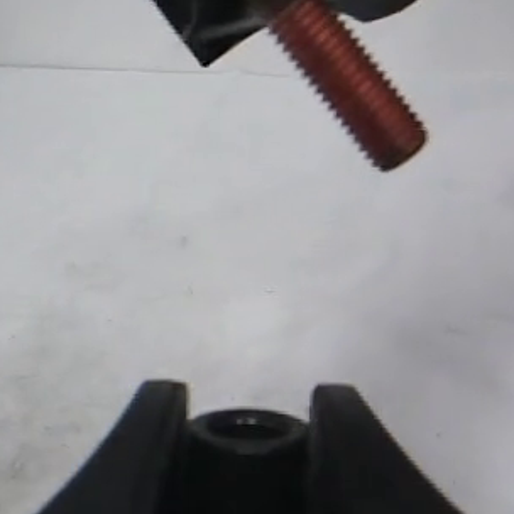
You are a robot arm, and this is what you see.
Prompt: Measure longest side of the copper bolt near (313, 36).
Response: 0.027 metres

Prompt: From where this photo was taken, how far away is the copper bolt near (313, 36)?
Response: 0.110 metres

